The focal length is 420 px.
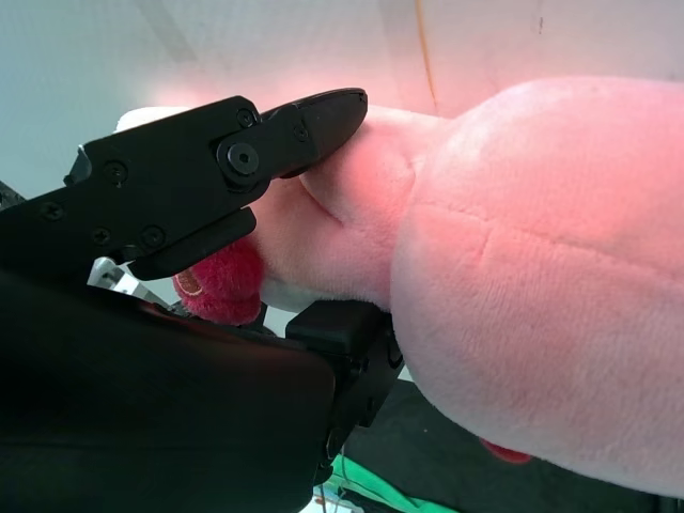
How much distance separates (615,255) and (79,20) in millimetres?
198

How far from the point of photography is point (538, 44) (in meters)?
0.119

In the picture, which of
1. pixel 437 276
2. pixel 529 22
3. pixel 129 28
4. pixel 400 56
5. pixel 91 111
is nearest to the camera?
pixel 437 276

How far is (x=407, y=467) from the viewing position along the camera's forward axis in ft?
2.334

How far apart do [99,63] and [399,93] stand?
0.131 meters

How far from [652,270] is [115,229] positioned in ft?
0.289

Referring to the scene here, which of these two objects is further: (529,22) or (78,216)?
(529,22)

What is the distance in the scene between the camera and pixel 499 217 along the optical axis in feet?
0.261

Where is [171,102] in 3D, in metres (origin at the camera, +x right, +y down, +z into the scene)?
(-0.077, -0.070, 0.185)

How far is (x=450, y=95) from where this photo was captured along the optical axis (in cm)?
14.2

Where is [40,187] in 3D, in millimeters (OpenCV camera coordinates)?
(-224, -53, 305)

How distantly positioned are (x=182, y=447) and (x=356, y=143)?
0.078m

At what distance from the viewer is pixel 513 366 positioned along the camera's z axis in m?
0.079

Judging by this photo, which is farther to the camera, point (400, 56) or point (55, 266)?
point (400, 56)

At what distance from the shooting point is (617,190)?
0.072 metres

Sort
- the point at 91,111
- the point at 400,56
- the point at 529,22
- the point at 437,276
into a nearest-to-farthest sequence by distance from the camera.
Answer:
the point at 437,276 → the point at 529,22 → the point at 400,56 → the point at 91,111

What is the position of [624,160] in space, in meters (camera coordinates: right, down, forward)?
(0.049, -0.017, 0.073)

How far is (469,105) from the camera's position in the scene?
14.4 cm

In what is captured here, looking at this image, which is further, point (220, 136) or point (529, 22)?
point (529, 22)

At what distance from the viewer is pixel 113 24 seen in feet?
0.520

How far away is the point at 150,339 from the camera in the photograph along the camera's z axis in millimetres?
62

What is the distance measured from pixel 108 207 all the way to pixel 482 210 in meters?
0.066

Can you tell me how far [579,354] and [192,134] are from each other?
0.079 m
